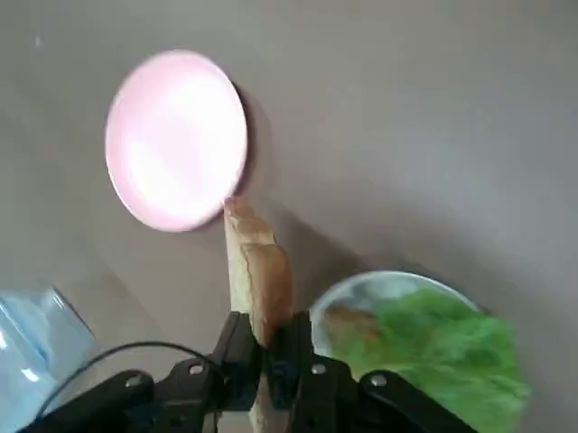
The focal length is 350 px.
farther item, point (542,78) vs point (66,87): Point (66,87).
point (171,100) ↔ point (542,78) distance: 38 cm.
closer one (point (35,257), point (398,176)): Point (398,176).
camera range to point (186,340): 43 cm.
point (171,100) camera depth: 42 cm.
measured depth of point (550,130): 28 cm.
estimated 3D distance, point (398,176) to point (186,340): 32 cm.
